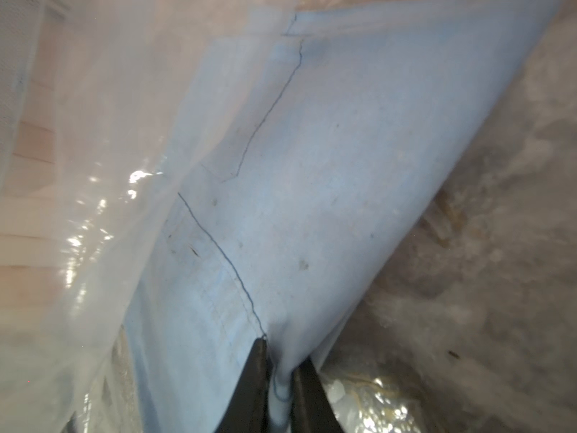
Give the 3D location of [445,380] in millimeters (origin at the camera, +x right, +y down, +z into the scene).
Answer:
(53, 52, 84)

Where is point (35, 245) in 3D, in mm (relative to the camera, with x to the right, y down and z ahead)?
(-477, 52, 436)

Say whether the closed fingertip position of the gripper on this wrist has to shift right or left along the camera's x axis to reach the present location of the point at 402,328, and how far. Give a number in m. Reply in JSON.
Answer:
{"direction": "right", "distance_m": 0.047}

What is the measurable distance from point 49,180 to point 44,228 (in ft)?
0.28

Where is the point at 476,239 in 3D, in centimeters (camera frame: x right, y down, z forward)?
(6.3, 0.7, 8.4)

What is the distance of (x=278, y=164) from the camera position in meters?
0.12

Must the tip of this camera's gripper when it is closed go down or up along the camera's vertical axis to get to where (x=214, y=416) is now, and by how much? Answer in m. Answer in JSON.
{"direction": "down", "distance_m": 0.063}

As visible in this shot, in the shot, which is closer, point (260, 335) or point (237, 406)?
point (237, 406)

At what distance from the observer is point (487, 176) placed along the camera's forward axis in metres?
0.08

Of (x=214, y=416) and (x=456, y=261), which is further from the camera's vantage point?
(x=214, y=416)

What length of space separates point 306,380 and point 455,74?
0.10 m

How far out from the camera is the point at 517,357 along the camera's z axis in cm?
7.4

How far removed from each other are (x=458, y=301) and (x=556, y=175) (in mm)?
45

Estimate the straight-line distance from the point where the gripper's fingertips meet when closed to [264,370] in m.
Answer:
0.02

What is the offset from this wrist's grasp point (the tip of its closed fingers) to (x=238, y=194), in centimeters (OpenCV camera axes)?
(-2.6, -6.2, 4.2)

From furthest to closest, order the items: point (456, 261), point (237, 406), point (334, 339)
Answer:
point (334, 339) > point (456, 261) > point (237, 406)

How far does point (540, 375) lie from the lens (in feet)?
0.23

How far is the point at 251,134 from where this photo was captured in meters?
0.14

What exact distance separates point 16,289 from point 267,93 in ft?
1.93

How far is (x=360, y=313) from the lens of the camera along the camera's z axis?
106 mm

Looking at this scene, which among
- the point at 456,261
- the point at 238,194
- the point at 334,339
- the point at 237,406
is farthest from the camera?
the point at 238,194

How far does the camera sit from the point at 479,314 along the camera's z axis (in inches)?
3.18

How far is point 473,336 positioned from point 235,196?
0.12 metres

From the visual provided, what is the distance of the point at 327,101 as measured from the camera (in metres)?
0.11

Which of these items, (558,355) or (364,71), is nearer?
(558,355)

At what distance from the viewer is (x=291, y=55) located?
13.2 cm

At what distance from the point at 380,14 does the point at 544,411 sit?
0.432ft
